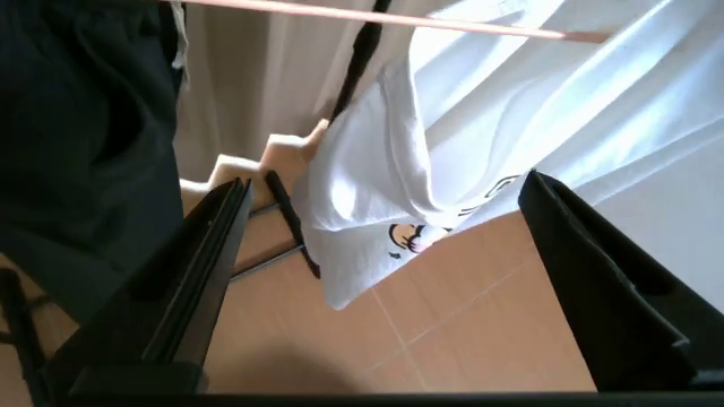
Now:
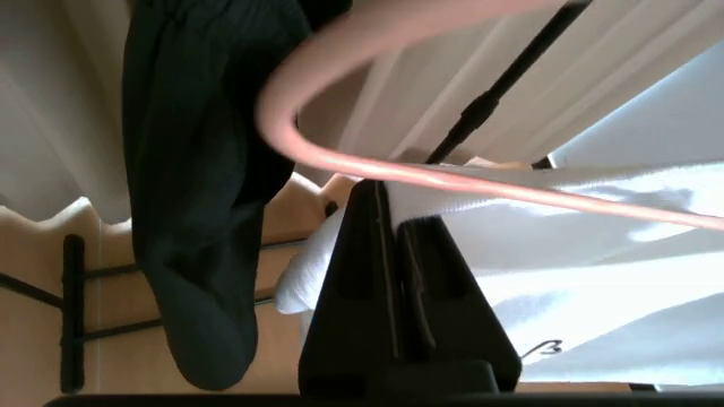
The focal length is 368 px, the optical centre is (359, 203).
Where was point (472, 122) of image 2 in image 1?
[365, 51]
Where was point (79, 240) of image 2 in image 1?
[12, 273]
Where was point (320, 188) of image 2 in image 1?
[258, 162]
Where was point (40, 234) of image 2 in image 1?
out of view
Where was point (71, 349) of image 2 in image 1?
[38, 382]
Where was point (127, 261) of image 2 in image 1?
hidden
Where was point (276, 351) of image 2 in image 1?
[251, 324]
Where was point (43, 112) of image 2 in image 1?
out of view
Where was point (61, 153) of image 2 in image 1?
out of view
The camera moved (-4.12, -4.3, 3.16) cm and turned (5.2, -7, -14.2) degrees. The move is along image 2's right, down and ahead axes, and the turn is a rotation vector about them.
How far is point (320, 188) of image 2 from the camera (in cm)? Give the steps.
Match in image 1: (258, 162)
Lens distortion: small
Corrected for the turn = (258, 162) rotated by (-5.2, 7, 14.2) degrees = (314, 179)
Shift in y = 179 − 188 = -9 px, too small to triangulate
Depth ≈ 130.0 cm
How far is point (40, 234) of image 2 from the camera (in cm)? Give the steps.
Match in image 1: out of view, so can't triangulate
Depth ≈ 102.8 cm
